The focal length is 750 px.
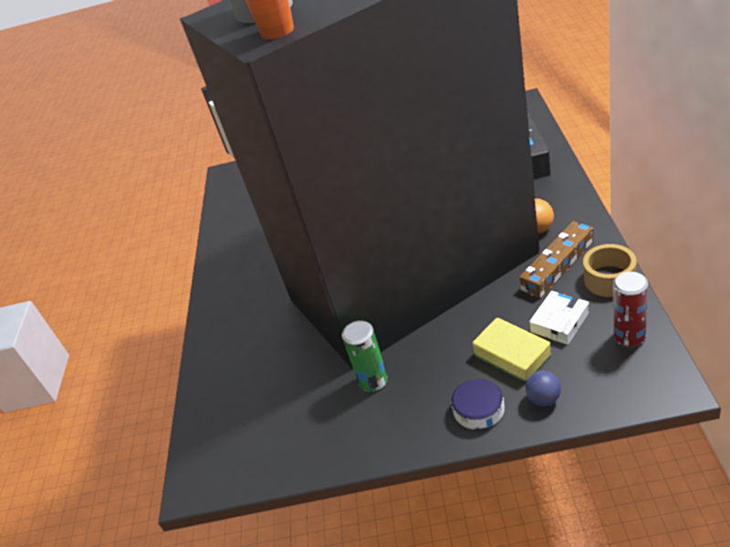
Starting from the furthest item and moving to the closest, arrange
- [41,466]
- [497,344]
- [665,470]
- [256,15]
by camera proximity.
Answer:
[41,466]
[665,470]
[497,344]
[256,15]

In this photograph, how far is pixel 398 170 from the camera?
1.220 meters

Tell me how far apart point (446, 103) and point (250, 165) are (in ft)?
1.123

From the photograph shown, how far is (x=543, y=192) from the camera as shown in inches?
65.44

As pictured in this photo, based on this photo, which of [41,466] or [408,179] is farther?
[41,466]

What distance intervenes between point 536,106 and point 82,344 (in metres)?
1.768

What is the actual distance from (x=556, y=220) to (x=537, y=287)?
0.775ft

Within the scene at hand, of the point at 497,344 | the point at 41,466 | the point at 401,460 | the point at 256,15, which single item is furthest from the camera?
the point at 41,466

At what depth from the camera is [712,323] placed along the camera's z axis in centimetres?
167.1

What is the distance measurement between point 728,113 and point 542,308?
0.486m

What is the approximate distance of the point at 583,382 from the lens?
126.0 cm

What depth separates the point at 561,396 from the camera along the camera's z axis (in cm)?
124.9

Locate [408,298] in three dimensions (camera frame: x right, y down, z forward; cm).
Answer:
(8.0, 4.6, 138.0)

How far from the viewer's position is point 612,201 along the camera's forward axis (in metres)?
2.256

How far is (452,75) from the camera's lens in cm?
118.4

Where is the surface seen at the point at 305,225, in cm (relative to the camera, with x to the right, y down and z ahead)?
(-9.3, -7.5, 117.6)

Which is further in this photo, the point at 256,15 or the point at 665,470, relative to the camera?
the point at 665,470

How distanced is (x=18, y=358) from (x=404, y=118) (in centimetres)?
171.6

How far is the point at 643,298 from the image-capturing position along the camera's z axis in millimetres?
1219

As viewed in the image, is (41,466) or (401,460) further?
(41,466)

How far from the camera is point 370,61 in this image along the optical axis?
1093 mm

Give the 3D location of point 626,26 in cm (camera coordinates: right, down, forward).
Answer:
(62.3, -58.8, 179.2)

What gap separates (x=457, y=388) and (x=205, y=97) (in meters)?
0.689
